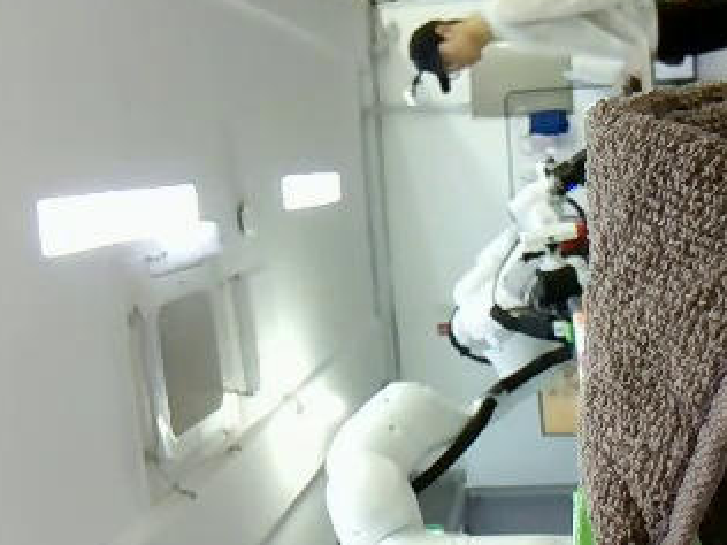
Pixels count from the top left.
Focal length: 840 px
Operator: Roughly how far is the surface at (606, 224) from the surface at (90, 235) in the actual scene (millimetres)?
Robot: Around 2707 millimetres.
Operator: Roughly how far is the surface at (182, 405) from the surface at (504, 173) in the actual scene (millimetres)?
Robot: Around 3596 millimetres.
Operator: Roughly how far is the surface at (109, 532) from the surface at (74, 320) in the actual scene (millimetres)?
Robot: Around 692 millimetres.
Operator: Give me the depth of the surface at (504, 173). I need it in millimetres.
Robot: The surface at (504, 173) sits about 6041 millimetres away.
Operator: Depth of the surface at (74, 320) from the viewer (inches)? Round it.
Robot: 100 inches.
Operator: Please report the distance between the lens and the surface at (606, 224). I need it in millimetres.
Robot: Estimated at 123 millimetres.
